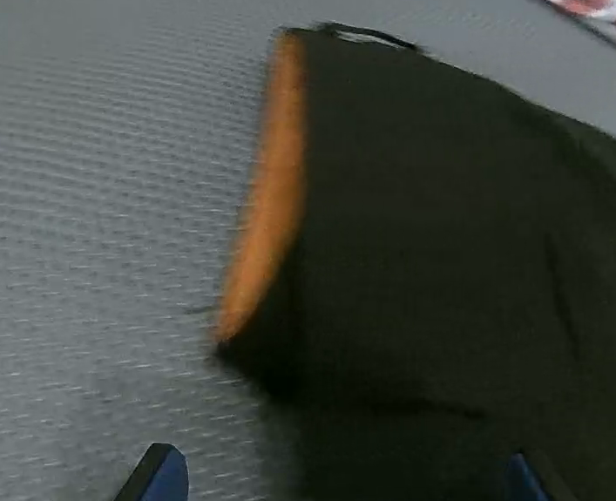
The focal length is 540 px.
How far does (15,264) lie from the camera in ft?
0.478

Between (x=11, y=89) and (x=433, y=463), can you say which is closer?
(x=433, y=463)

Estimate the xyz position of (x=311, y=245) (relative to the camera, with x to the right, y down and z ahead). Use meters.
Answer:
(0.001, -0.002, 0.162)

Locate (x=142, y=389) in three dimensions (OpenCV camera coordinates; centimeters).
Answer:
(-4.6, 3.7, 13.9)

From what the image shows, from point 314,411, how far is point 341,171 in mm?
81

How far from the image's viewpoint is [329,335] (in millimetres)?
149

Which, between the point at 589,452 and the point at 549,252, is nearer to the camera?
the point at 589,452

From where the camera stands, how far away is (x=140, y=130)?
0.190 metres

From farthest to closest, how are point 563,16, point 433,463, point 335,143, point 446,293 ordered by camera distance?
point 563,16, point 335,143, point 446,293, point 433,463

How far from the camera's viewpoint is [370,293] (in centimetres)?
15.5

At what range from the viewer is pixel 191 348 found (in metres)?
0.151

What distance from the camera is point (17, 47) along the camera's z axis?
0.638ft

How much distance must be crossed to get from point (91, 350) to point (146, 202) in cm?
5.5

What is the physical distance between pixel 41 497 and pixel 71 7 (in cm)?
21.1

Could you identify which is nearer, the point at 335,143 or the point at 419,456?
the point at 419,456

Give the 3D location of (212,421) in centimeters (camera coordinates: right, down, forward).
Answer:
(-2.7, 4.6, 14.1)

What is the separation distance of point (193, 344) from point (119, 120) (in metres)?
0.093

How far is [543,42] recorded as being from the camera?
0.378 meters

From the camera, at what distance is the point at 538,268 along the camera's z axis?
7.14 inches

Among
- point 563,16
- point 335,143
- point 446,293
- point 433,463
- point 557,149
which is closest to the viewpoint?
point 433,463

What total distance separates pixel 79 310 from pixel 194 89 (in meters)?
0.108

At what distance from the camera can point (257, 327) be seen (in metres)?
0.156

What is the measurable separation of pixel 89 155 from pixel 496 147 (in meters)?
0.160
